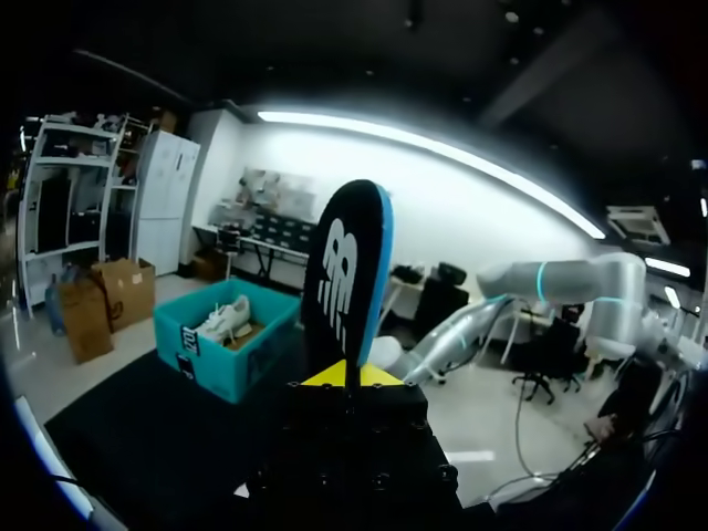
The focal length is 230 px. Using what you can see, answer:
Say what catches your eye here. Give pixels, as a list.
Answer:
- insole [351, 277]

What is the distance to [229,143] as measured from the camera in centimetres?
286.2

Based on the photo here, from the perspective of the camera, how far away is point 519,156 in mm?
2384

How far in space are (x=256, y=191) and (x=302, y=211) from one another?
1018 millimetres

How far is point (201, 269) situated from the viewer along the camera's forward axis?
9.111ft

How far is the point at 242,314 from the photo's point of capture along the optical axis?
68.8 centimetres

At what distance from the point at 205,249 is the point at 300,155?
2008mm

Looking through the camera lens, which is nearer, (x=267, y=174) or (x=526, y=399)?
(x=526, y=399)

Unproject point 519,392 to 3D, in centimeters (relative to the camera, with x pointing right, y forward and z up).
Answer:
(188.2, 194.8, -138.5)

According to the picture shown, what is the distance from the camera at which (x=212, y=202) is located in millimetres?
3022

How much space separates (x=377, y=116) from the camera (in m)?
2.44

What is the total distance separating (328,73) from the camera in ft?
7.54

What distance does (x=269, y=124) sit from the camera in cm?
297.6

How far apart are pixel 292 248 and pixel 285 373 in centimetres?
231.5

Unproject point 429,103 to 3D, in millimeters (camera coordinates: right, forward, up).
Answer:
(975, 2398, 2243)

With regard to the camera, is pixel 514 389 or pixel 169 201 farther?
pixel 169 201

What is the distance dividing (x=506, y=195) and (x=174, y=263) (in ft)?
16.37

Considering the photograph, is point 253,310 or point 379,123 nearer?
point 253,310
